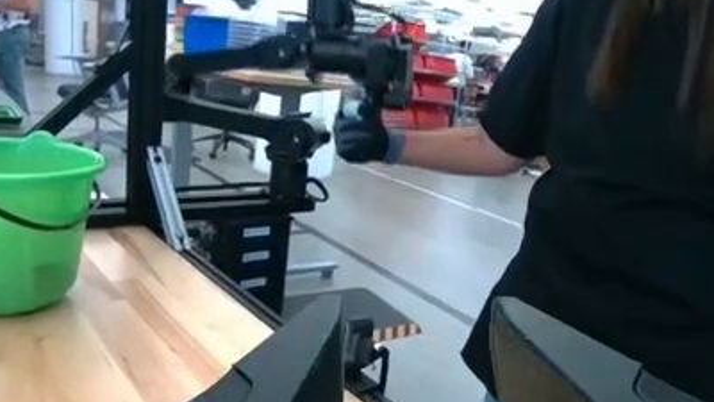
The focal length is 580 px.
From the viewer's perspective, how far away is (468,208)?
4.29 meters

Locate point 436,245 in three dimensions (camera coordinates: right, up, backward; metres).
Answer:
(0.480, -0.271, -3.483)

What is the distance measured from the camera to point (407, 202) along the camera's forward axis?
435.0 centimetres

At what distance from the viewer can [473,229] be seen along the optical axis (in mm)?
3935

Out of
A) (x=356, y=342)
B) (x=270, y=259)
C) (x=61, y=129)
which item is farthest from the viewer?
(x=270, y=259)

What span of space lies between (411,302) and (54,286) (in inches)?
89.05

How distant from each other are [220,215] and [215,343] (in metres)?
0.36

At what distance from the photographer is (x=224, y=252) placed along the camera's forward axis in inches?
33.89

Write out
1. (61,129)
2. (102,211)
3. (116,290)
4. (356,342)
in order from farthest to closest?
(102,211), (61,129), (116,290), (356,342)

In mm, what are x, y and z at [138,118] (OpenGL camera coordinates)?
(-289, 108, -772)

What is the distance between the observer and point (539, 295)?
2.062 feet

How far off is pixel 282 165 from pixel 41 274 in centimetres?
47.0

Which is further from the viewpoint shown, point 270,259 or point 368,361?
point 270,259

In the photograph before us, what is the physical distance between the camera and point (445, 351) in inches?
89.47

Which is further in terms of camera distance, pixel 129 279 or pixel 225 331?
pixel 129 279

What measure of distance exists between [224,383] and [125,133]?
31.15 inches

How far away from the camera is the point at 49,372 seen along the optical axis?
0.45 metres

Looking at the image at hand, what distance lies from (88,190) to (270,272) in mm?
451

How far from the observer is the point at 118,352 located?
49.0cm

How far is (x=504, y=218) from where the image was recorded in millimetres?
4087

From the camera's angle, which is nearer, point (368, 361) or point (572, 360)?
point (572, 360)

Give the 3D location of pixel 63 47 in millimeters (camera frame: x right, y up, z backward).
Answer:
(-2026, 1057, -4037)
